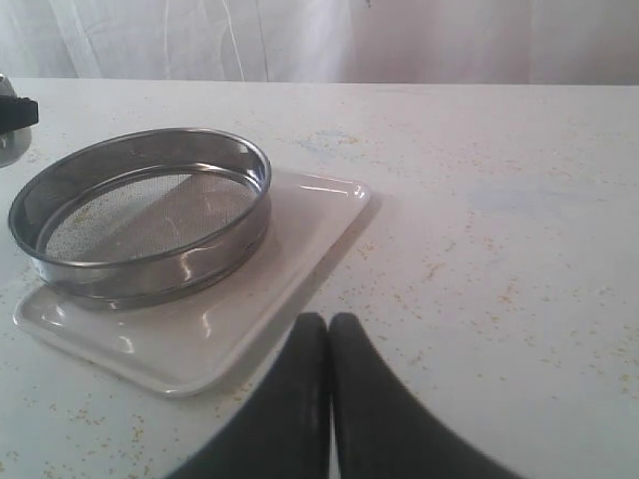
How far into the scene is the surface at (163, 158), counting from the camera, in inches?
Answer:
approximately 20.2 in
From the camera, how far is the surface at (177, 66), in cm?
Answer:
approximately 91.6 cm
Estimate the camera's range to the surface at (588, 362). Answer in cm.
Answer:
approximately 31.5 cm
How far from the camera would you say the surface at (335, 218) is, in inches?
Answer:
approximately 18.1 in
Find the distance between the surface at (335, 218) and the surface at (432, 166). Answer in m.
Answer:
approximately 0.125 m
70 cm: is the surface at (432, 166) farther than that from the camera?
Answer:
no
